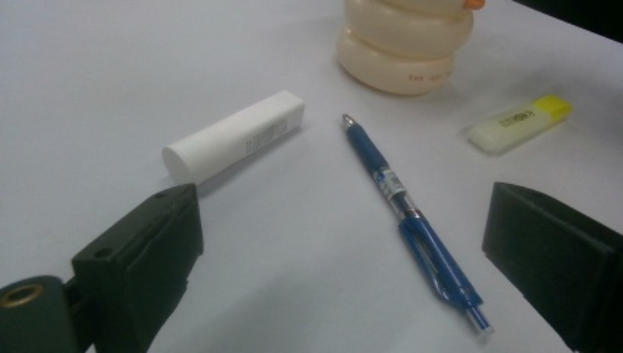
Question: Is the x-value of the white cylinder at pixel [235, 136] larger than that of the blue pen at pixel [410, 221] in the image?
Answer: no

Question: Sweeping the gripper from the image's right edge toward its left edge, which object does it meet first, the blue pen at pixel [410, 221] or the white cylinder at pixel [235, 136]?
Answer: the blue pen

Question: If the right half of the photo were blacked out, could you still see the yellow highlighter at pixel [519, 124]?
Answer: no

